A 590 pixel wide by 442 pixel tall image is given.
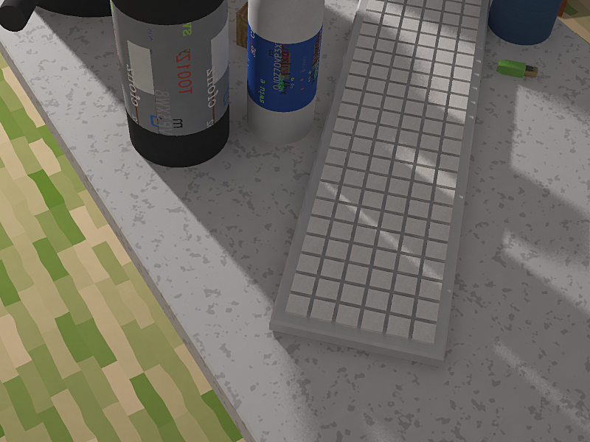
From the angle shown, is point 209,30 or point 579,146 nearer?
point 209,30

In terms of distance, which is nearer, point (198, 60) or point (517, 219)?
point (198, 60)

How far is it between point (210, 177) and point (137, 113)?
8.2 cm

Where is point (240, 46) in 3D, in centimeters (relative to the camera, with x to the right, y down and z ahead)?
(-5.3, -17.0, 84.2)

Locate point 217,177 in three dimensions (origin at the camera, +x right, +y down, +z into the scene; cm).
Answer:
(-6.6, -3.7, 74.0)

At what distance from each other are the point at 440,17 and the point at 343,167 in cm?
22.8

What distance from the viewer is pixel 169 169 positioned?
0.743 m

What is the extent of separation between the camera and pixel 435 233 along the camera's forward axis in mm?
694

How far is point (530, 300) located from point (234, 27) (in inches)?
15.53

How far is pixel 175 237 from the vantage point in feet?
2.294

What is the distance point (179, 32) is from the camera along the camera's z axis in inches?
24.76

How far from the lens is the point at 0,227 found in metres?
1.822

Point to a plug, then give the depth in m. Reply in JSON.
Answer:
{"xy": [516, 68], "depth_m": 0.827}

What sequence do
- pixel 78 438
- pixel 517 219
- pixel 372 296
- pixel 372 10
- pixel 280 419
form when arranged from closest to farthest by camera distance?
pixel 280 419 → pixel 372 296 → pixel 517 219 → pixel 372 10 → pixel 78 438

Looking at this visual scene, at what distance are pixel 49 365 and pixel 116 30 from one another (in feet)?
3.645

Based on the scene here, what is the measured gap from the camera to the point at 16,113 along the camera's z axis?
2.024 metres

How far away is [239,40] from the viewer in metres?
0.838

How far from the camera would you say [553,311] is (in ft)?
2.212
